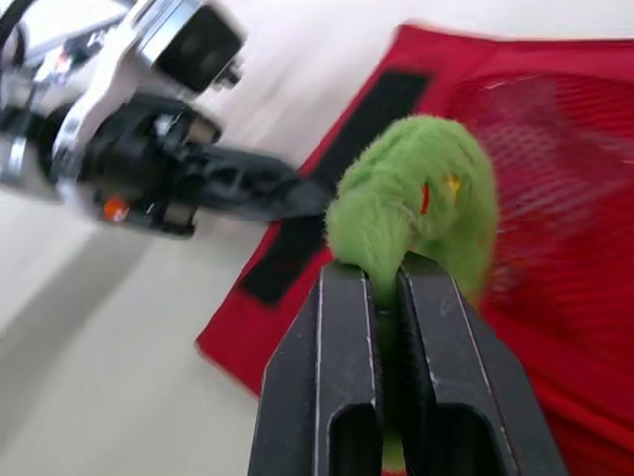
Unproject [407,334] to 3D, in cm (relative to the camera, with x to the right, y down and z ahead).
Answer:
(1.3, 1.4, 7.0)

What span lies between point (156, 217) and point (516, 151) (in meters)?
0.155

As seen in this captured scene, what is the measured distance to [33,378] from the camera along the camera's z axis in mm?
255

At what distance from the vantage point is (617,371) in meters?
0.121

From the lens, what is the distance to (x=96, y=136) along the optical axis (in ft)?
0.677

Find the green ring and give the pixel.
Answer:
(418, 204)

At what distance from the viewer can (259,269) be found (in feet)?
0.678

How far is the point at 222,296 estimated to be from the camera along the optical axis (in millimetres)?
222

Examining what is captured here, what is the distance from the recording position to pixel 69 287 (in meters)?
0.292

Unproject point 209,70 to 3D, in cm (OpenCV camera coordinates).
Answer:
(-5.3, -8.2, 23.3)

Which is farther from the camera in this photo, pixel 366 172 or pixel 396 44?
pixel 396 44

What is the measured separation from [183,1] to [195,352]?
0.514 ft

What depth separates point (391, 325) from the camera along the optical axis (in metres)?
0.078

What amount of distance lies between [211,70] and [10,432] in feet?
0.677

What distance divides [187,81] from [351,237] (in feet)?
0.588

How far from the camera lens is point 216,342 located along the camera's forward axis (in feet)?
0.653

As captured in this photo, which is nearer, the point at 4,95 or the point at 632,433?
the point at 632,433

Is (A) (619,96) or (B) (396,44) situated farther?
(B) (396,44)
